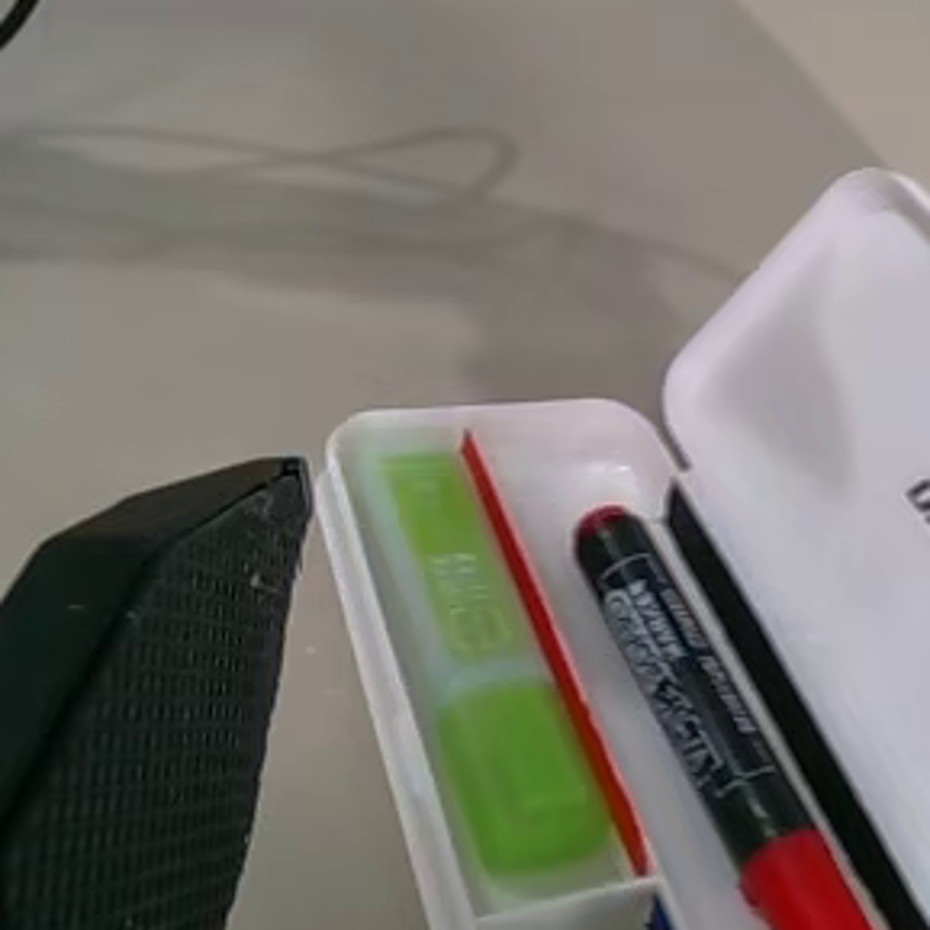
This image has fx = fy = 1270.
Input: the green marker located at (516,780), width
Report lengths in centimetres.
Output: Just about 2.6 centimetres.
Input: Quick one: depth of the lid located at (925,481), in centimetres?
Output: Estimated at 27.6 centimetres.
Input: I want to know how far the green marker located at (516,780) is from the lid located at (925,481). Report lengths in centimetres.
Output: That's roughly 10.8 centimetres.
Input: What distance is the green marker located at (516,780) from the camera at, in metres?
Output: I'd say 0.245 metres.
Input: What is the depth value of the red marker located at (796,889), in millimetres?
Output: It's roughly 235 millimetres from the lens.
